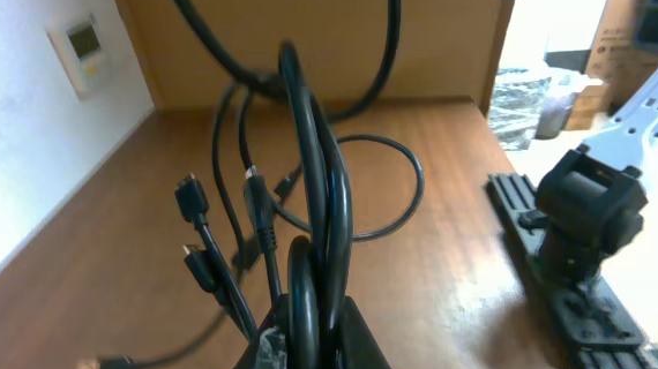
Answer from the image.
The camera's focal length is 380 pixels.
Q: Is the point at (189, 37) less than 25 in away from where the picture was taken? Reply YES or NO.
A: NO
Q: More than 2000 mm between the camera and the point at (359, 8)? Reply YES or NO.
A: NO
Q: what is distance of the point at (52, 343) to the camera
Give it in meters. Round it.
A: 0.44 m
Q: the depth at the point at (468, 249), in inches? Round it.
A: 20 in
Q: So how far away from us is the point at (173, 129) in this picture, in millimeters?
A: 868 mm
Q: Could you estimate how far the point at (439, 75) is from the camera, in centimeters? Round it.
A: 89 cm
